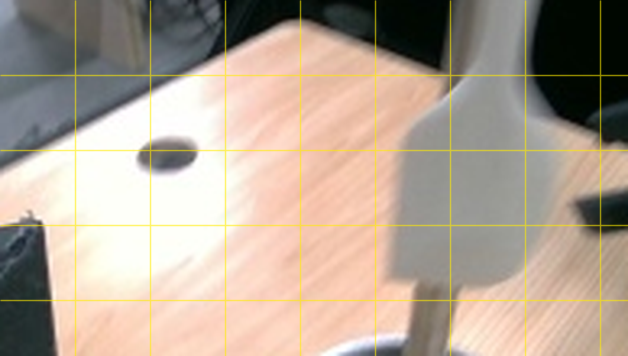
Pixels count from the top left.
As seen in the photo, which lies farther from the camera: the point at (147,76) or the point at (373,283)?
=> The point at (147,76).
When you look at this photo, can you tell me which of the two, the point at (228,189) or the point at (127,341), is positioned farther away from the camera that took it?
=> The point at (228,189).
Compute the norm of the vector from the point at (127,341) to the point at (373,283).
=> 0.161 m.
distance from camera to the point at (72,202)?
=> 0.517 m.
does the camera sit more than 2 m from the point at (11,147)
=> No.
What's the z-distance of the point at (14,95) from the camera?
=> 1.722 m.
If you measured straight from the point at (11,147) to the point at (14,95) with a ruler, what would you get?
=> 0.224 m.
